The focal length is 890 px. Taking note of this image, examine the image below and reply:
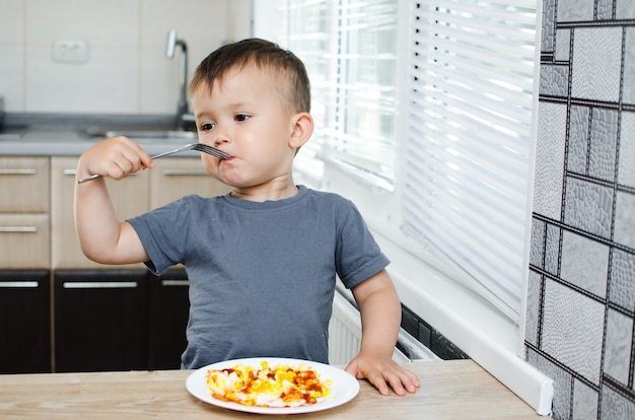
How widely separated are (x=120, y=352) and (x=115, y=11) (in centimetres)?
144

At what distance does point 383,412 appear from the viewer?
110cm

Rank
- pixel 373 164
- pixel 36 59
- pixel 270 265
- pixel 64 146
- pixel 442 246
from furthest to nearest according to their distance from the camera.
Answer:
pixel 36 59 > pixel 64 146 > pixel 373 164 > pixel 442 246 > pixel 270 265

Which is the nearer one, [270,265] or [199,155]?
[270,265]

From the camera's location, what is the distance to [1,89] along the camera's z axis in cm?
361

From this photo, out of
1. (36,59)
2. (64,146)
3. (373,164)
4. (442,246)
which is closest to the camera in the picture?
(442,246)

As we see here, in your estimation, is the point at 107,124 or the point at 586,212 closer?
the point at 586,212

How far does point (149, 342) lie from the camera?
126 inches

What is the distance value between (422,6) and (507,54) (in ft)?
1.13

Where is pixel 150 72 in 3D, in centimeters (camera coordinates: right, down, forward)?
(-70, -58, 374)

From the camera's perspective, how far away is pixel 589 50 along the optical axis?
1058 mm

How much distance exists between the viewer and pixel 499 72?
4.98 ft

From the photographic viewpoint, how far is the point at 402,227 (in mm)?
1972

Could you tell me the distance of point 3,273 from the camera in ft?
10.0

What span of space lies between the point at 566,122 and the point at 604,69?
100mm

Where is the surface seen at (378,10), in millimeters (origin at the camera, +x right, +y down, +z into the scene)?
(149, -484, 2150)

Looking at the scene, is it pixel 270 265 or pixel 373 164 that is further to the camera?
pixel 373 164

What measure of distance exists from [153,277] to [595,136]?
2.33 meters

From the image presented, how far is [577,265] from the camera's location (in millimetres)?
1099

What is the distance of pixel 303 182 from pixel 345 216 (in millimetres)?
1561

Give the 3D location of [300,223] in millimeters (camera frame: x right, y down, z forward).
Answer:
(-26, 22, 1402)

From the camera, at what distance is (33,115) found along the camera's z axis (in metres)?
3.62

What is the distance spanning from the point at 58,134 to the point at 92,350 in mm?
843
